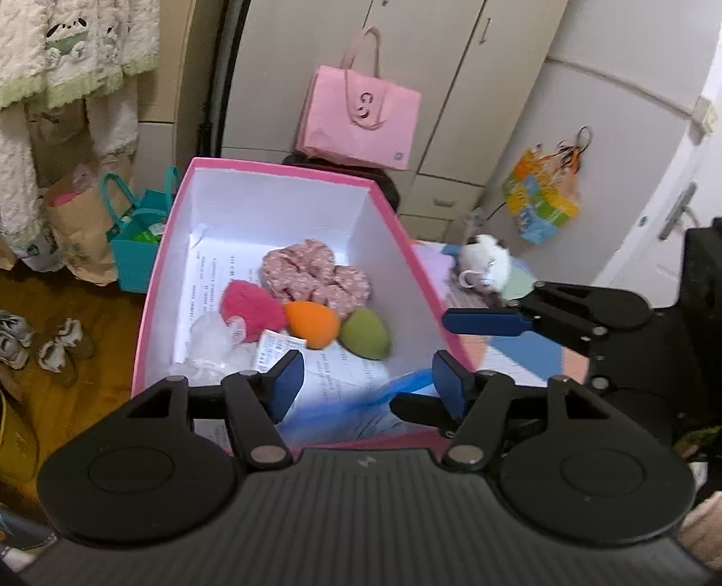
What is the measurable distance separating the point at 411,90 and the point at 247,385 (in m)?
1.00

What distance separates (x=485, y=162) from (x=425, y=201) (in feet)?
0.96

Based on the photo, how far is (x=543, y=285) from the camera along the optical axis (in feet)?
0.66

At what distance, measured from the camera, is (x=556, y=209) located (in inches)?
34.74

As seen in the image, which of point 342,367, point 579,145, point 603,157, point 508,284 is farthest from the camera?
point 579,145

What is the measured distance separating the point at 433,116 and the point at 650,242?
825 mm

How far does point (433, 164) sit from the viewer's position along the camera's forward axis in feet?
3.87

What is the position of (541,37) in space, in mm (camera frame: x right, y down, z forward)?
(650, -885, 867)

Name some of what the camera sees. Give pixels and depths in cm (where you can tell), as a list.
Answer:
- blue wipes packet [357,413]
- floral scrunchie [316,280]: 33.9 cm
- orange sponge egg [312,322]: 29.8 cm
- pink box [280,169]: 33.4 cm
- red pompom [251,309]: 27.8 cm

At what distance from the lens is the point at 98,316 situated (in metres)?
0.87

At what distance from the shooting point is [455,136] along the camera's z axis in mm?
1112

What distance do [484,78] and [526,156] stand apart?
311 millimetres

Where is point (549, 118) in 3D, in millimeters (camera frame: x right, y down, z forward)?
(677, -585, 993)

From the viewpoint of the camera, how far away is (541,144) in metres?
1.03

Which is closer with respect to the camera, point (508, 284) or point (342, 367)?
point (342, 367)

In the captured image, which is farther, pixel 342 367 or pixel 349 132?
pixel 349 132

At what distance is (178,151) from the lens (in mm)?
989

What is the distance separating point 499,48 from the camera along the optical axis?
2.913ft
